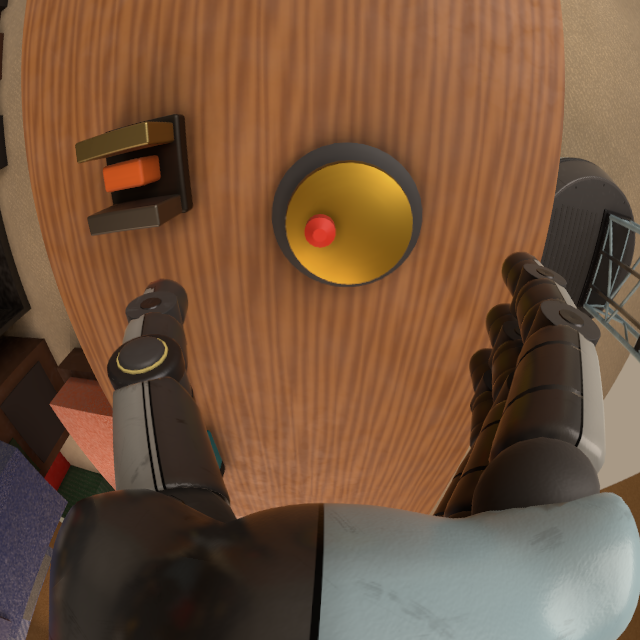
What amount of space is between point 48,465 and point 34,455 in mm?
134

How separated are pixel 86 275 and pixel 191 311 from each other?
0.18m

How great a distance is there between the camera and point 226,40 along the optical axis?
0.742ft

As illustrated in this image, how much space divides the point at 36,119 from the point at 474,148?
0.55 meters

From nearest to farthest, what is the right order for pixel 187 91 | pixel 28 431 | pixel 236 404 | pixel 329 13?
pixel 329 13 < pixel 187 91 < pixel 236 404 < pixel 28 431

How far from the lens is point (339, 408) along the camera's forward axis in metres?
0.48

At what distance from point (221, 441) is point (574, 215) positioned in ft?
3.52

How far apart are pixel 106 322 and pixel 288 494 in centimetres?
52.3

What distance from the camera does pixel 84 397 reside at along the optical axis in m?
1.14

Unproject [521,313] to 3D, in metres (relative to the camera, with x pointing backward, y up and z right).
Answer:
(-0.101, 0.002, 0.074)

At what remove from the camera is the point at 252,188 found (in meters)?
0.32

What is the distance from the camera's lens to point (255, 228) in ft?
1.11

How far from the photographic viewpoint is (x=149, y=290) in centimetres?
14.6

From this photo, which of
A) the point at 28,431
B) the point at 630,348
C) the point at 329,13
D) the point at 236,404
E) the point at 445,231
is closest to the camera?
the point at 329,13

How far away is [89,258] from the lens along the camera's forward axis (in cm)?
35.5

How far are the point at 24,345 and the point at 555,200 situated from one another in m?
2.50

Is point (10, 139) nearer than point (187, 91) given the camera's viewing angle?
No

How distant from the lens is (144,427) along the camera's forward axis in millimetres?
72

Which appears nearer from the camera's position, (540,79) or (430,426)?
(540,79)

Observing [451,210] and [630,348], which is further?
[630,348]

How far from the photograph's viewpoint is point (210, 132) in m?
0.28

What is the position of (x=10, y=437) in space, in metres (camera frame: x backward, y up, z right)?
(-1.007, -0.607, -1.598)

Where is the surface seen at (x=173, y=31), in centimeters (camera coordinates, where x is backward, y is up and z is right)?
(-21.4, 30.7, -15.6)
